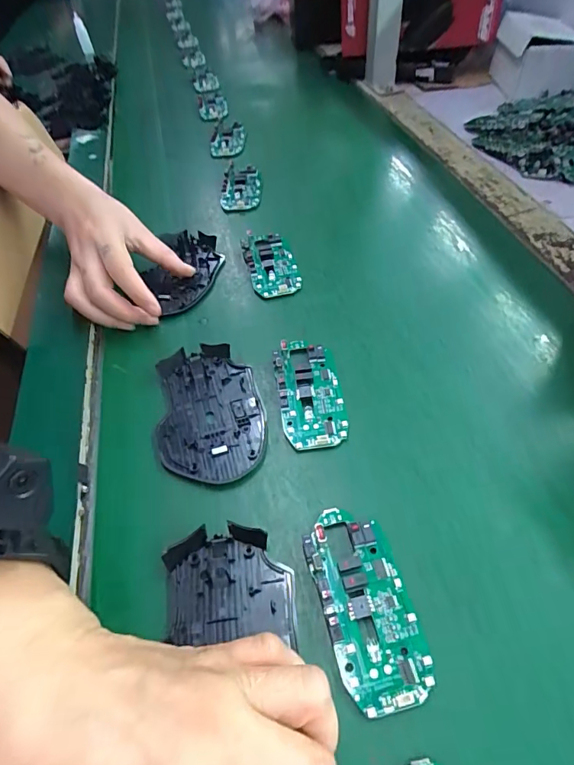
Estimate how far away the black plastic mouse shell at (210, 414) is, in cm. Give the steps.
Edge pixels: (210, 344), (210, 486)
True span ≈ 10.1 cm
Apparent span = 486 - 344 = 142 px
Focal length ≈ 450 px
Distance from the camera = focal length × true span / apparent span = 450 × 10.1 / 142 = 32.0 cm
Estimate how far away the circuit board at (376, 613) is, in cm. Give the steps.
Edge pixels: (335, 508), (400, 712)
True span ≈ 11.3 cm
Apparent span = √((400 - 335)² + (712 - 508)²) = 214 px
Distance from the camera = focal length × true span / apparent span = 450 × 11.3 / 214 = 23.8 cm
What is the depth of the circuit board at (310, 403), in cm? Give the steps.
Edge pixels: (302, 341), (319, 450)
True span ≈ 8.0 cm
Apparent span = √((319 - 302)² + (450 - 341)²) = 110 px
Distance from the camera = focal length × true span / apparent span = 450 × 8.0 / 110 = 32.7 cm
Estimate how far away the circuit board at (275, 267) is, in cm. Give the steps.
Edge pixels: (262, 235), (281, 297)
True span ≈ 6.3 cm
Apparent span = √((281 - 262)² + (297 - 235)²) = 65 px
Distance from the camera = focal length × true span / apparent span = 450 × 6.3 / 65 = 43.6 cm
